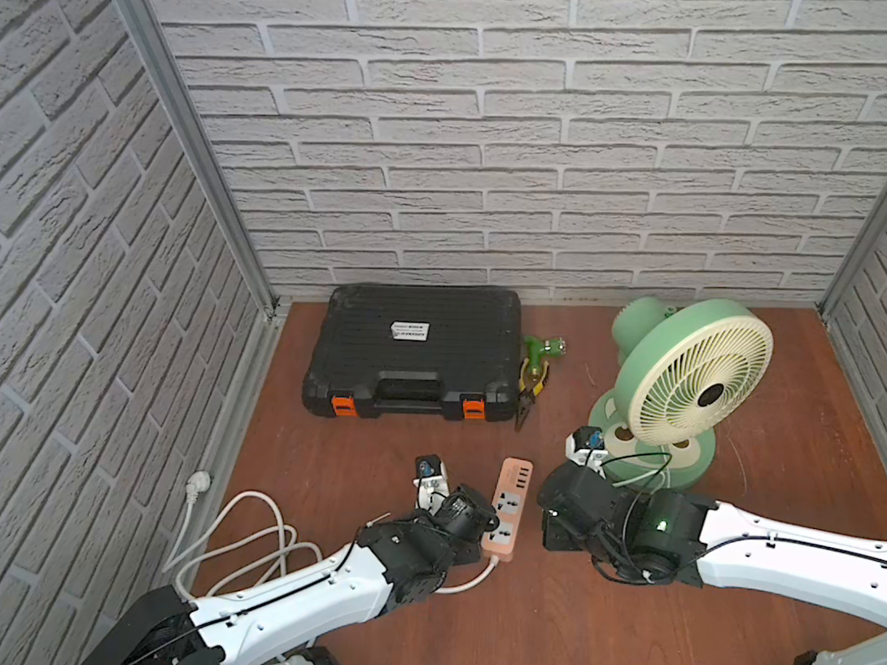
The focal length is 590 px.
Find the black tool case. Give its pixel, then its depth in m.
(396, 351), 1.055 m
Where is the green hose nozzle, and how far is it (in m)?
(554, 348), 1.115 m
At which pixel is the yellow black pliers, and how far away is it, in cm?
(527, 394), 107.0 cm
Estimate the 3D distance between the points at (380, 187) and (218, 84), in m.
0.287
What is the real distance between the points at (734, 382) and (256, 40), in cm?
84.8
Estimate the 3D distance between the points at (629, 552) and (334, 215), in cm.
84.3
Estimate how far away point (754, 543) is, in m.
0.508
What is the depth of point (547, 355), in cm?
113.0
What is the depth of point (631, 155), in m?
1.012
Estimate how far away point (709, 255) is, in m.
1.176
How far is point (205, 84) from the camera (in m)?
0.906
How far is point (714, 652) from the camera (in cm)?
81.5
